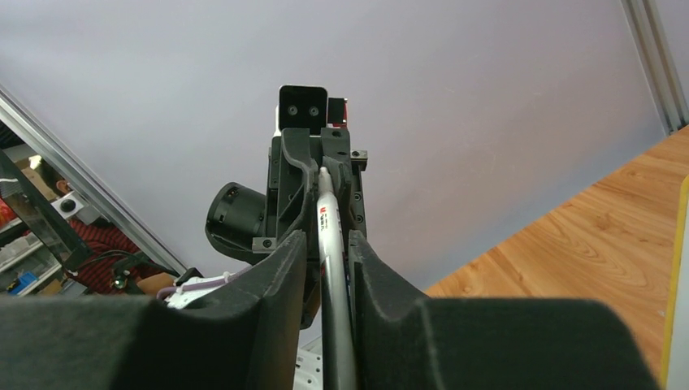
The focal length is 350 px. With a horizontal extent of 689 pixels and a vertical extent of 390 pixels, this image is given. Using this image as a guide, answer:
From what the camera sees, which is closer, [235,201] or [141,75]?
[235,201]

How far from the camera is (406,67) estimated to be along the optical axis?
64.8 centimetres

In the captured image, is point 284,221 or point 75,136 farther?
point 75,136

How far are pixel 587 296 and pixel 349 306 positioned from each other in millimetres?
576

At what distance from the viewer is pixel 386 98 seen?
664 mm

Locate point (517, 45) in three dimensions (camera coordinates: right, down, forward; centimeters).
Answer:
(33.2, -27.6, 65.1)

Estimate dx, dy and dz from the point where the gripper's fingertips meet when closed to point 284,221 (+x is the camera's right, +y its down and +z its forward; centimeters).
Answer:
(-3.0, -0.1, 7.7)

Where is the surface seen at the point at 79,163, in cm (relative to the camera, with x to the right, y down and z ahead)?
(-49.8, -5.5, 65.7)

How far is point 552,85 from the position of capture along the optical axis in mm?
680

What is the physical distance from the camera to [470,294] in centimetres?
67.3

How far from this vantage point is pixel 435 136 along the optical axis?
0.70 m

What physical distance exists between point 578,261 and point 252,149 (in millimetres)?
613

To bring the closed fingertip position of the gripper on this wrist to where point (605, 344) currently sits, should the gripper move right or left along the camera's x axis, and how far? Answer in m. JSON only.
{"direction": "right", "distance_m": 0.030}

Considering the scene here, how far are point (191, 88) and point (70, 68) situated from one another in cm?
20.5

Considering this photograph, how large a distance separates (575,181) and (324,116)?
688 mm

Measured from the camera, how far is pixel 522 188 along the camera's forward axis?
0.75m

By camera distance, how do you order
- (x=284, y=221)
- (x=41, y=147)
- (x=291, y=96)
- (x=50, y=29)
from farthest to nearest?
(x=41, y=147)
(x=50, y=29)
(x=291, y=96)
(x=284, y=221)

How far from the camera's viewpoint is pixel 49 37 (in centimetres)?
58.5

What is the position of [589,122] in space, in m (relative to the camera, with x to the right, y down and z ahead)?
(0.509, -0.145, 0.709)

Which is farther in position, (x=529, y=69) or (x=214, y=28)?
(x=529, y=69)

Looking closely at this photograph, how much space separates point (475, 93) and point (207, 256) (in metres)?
0.64

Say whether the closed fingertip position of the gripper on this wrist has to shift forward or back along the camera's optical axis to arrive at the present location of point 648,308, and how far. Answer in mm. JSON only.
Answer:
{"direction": "forward", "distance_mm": 316}

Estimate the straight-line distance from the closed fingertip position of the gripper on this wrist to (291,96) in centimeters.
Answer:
18.2

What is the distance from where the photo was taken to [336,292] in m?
0.11

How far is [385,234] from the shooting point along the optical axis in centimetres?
75.8

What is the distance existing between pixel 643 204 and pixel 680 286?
1.156 feet

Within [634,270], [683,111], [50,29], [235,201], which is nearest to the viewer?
[235,201]
